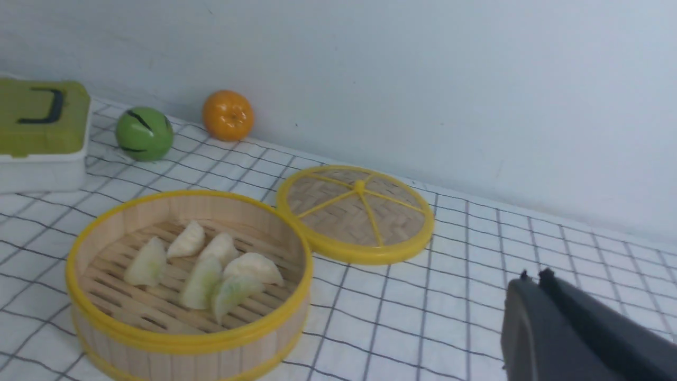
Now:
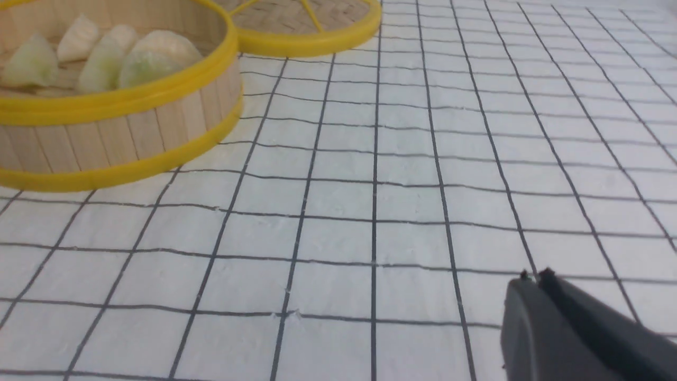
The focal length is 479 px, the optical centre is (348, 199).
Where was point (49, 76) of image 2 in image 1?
[159, 276]
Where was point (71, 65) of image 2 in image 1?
[176, 261]
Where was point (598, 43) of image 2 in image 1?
[628, 293]
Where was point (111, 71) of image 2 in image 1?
[211, 287]
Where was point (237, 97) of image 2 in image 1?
[304, 316]
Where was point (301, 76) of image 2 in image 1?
[358, 289]
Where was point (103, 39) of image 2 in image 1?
[210, 256]
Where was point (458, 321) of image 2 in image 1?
out of view
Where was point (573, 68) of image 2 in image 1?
hidden
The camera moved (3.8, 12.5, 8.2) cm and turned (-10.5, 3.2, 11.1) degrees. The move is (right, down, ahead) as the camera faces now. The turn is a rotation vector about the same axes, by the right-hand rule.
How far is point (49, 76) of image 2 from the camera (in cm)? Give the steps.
Match in image 1: (159, 276)
Lens distortion: small
Corrected for the turn = (159, 276) rotated by (10.5, -3.2, -11.1) degrees = (142, 226)
Shift in y = 226 − 76 = 150 px
Pixels from centre = 226 − 199 = 27 px
Depth = (focal length × move down − pixels from centre × move ahead) / shift = (479 × 12.5 − 27 × 8.2) / 150 = (5987.5 − 221.4) / 150 = 5766.1 / 150 = 38.4 cm
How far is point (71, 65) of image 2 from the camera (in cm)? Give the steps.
Match in image 1: (176, 261)
Lens distortion: small
Corrected for the turn = (176, 261) rotated by (10.5, -3.2, -11.1) degrees = (155, 209)
Shift in y = 209 − 65 = 144 px
Pixels from centre = 209 − 199 = 10 px
Depth = (focal length × move down − pixels from centre × move ahead) / shift = (479 × 12.5 − 10 × 8.2) / 144 = (5987.5 − 82) / 144 = 5905.5 / 144 = 41.0 cm
